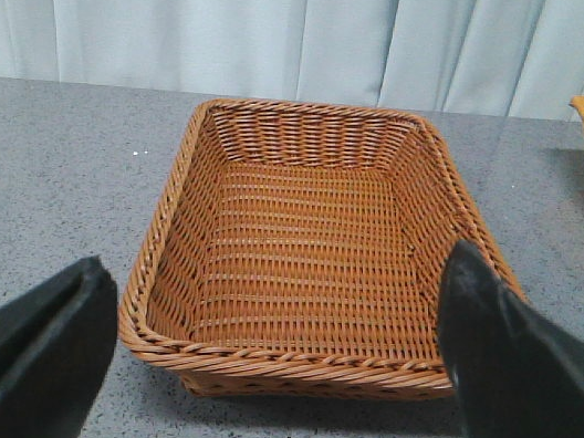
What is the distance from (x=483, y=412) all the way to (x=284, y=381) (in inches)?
7.96

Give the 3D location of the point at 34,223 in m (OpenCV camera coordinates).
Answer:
(-0.217, 0.004, 0.463)

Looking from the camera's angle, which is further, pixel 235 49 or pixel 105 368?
pixel 235 49

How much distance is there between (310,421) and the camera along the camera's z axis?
1.098 ft

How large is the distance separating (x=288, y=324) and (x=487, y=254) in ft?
0.475

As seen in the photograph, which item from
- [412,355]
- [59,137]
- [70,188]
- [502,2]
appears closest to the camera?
[412,355]

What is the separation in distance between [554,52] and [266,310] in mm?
566

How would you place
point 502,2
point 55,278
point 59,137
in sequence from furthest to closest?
point 502,2
point 59,137
point 55,278

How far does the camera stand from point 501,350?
0.290ft

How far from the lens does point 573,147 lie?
2.287 feet

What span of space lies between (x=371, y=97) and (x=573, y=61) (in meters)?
0.273

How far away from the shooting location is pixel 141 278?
1.063 feet

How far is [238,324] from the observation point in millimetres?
377

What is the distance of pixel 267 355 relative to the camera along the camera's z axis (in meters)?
0.287

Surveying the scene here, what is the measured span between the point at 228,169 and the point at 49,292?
18.22 inches

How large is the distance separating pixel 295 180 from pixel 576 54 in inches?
17.74

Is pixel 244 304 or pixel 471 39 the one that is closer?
pixel 244 304

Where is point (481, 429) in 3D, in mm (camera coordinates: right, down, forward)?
(32, 35, 94)

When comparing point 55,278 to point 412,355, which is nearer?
point 55,278

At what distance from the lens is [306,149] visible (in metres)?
0.563

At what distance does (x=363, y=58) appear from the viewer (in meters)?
0.704

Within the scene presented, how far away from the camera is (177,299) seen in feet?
1.176

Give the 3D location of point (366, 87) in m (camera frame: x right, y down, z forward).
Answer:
(0.102, -0.179, 0.730)
